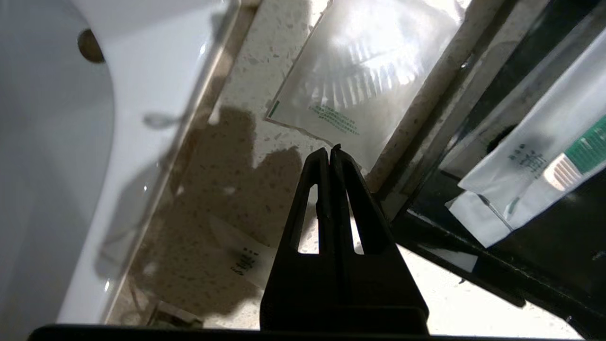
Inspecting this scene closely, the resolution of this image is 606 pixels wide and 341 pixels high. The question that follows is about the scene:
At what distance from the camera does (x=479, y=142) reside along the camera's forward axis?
0.559 ft

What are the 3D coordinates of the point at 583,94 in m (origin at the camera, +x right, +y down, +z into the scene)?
(0.137, -0.039, 0.150)

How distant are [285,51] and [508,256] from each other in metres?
0.189

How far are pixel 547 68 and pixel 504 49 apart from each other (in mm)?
23

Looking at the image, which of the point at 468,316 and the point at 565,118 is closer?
the point at 565,118

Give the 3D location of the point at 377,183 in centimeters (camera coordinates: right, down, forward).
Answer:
(4.5, 0.6, 19.3)

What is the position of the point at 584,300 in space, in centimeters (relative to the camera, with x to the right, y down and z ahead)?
(18.1, 8.1, 19.8)

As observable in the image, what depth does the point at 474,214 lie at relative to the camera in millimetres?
186

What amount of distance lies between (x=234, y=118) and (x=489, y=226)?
17.0 centimetres

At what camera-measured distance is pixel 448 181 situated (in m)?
0.182

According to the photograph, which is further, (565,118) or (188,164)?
(188,164)

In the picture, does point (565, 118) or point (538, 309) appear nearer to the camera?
point (565, 118)

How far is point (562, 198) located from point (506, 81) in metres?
0.082

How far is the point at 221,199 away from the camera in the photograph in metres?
0.200

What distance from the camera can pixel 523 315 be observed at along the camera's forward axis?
0.211 metres

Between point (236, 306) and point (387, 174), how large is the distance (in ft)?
0.460

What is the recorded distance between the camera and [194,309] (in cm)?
22.0

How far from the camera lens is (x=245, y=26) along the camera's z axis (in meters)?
0.179

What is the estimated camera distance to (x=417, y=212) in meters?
0.190
